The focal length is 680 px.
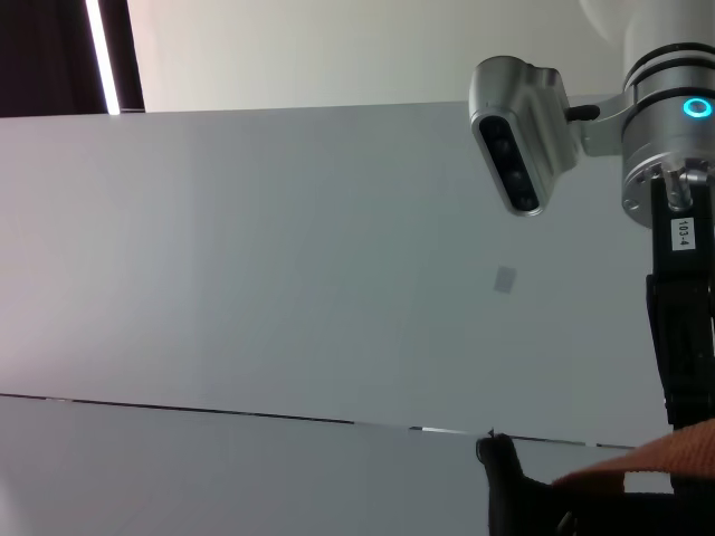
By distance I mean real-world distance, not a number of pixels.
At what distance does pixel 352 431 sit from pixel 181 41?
1674 mm

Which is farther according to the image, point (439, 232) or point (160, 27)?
point (160, 27)

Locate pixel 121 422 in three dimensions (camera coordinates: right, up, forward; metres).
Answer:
(-0.269, -0.178, 0.805)

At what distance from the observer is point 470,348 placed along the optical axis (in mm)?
725

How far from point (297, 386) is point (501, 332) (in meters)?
0.240

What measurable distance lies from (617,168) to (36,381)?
727 millimetres

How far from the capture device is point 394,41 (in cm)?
183.0

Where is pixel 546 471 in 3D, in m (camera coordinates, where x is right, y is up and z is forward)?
(0.195, -0.200, 0.680)

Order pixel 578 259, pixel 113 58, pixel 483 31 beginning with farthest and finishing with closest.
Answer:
pixel 113 58 > pixel 483 31 > pixel 578 259

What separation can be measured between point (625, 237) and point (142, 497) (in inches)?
21.04

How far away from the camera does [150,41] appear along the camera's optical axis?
2.129 metres

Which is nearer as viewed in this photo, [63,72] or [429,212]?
[429,212]

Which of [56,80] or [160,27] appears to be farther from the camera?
[56,80]

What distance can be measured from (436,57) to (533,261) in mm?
1247

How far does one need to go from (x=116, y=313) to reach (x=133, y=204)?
0.137 meters

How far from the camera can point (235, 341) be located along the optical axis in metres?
0.790

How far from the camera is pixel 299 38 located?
1936 millimetres

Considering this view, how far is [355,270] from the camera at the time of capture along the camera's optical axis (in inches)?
28.88

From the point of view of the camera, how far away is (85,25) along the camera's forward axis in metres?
2.506

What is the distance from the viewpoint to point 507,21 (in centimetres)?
162.1

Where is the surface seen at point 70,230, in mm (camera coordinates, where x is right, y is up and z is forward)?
(-327, 47, 804)

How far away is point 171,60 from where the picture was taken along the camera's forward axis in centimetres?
212.1

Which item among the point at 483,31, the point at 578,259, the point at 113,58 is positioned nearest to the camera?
the point at 578,259
